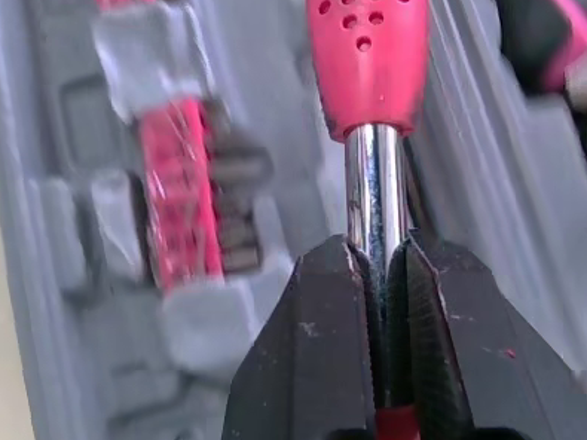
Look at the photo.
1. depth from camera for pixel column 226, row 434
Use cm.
6.1 cm.
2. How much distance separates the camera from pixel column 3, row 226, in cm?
15.2 cm.
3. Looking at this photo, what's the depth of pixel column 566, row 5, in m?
0.142 m.
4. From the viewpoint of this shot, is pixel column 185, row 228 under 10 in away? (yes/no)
Yes.
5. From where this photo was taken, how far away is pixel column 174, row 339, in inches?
5.5 in.
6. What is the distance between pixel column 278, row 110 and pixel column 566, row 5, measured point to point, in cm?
7.9 cm.
